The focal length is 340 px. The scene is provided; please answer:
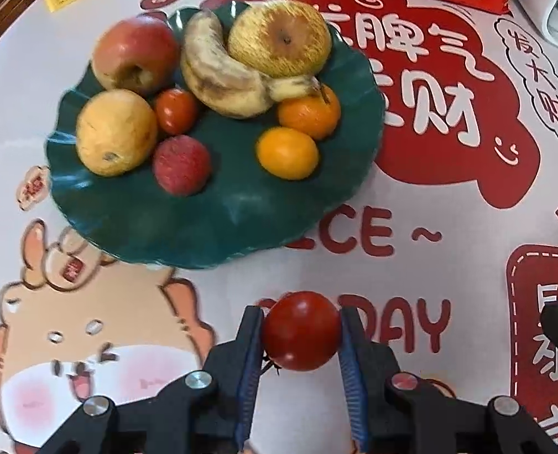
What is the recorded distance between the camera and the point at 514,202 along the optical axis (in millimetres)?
210

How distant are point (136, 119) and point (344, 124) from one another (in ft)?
0.43

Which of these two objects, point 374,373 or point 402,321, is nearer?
point 374,373

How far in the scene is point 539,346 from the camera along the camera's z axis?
0.17 meters

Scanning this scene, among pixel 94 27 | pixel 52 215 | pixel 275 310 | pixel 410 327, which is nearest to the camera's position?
pixel 275 310

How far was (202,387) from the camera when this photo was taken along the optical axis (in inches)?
2.92

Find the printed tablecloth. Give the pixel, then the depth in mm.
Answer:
(462, 243), 198 mm

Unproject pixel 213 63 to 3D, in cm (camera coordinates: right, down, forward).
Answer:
(-4.3, -10.5, 19.9)

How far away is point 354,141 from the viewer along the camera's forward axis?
0.676 feet

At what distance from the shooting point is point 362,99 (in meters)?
0.22

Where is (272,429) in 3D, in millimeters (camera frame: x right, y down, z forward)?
(-4, 108, 158)

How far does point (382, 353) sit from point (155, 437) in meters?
0.06

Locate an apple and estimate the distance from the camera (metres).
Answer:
[136, 52], 0.198 metres

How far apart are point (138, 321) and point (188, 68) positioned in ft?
0.55

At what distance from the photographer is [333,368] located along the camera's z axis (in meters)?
0.17

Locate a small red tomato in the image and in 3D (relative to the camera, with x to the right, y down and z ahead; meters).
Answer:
(301, 331), at (0.007, 0.033, 0.104)

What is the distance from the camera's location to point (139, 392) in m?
0.17

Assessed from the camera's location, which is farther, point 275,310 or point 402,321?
point 402,321

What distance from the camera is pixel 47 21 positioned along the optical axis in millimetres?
326

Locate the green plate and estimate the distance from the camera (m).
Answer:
(165, 217), 0.196 m

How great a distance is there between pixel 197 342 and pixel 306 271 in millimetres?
73
